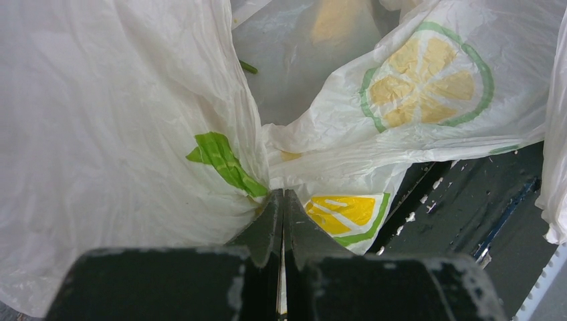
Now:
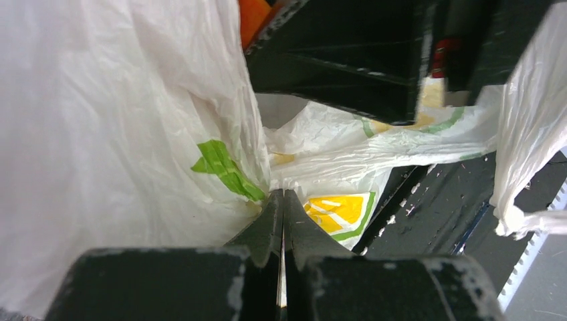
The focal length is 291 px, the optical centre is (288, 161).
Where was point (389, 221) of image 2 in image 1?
[408, 219]
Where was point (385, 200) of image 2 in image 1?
[403, 196]
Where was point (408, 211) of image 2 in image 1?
[429, 208]
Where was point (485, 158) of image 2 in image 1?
[515, 151]
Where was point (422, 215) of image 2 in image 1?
[444, 212]
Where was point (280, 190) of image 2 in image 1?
moved
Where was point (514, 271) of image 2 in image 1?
[543, 274]
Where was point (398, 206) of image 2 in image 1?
[419, 202]
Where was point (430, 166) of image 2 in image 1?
[453, 161]
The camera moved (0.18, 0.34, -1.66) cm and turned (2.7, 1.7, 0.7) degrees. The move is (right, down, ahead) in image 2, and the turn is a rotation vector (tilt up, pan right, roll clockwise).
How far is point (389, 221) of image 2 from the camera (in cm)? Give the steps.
In image 1: (408, 219)
Lens distortion: small
Corrected for the turn = (408, 219) rotated by (-2.7, -1.7, -0.7) degrees = (400, 231)
Shift in x = 400 - 389 = 11 px
Pixels from centre = 400 - 288 = 112 px
Depth = (focal length × move right - pixels from centre × move ahead) / shift = (291 × 0.18 - 112 × (-1.66)) / 11 = (52.38 - (-185.92)) / 11 = 238.3 / 11 = 21.7 cm
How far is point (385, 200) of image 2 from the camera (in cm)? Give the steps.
In image 1: (403, 196)
Lens distortion: small
Corrected for the turn = (403, 196) rotated by (-2.7, -1.7, -0.7) degrees = (394, 208)
Shift in x = 394 - 385 = 9 px, too small to triangulate
Depth ≈ 22.0 cm
